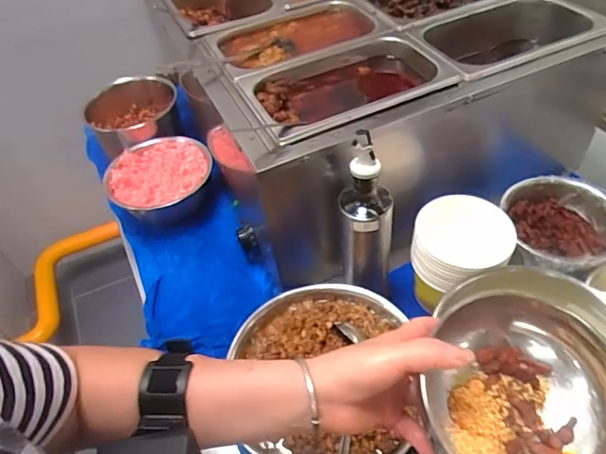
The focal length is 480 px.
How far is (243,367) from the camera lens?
1.170 feet

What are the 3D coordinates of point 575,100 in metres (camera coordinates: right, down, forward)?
(0.440, -0.205, 0.766)

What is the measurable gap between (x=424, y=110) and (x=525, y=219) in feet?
0.80

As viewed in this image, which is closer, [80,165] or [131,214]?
[131,214]

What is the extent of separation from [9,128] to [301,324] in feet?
4.09

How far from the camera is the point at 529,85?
0.63 metres

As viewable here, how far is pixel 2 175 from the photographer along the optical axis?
1468 millimetres

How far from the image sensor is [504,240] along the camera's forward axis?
1.860 feet

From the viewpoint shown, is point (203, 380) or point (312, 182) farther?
point (312, 182)

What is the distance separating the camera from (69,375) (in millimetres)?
335

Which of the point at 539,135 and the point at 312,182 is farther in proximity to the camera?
the point at 539,135

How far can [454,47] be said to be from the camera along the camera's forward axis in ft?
2.46

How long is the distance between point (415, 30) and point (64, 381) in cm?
64.0

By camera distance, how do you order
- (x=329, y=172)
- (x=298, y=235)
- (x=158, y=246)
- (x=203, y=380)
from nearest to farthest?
(x=203, y=380)
(x=329, y=172)
(x=298, y=235)
(x=158, y=246)

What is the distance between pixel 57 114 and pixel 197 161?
2.544 feet

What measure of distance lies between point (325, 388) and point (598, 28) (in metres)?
0.66

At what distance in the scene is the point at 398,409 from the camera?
0.37 meters

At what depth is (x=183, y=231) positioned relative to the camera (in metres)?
0.79

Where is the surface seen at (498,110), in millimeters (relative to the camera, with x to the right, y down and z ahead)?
(290, -173, 702)

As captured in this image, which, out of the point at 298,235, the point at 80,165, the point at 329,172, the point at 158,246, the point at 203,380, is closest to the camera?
the point at 203,380

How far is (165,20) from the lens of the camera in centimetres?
71.8

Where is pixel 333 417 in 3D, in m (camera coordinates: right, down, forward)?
(0.022, 0.135, 0.334)

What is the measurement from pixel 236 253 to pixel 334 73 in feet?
1.03
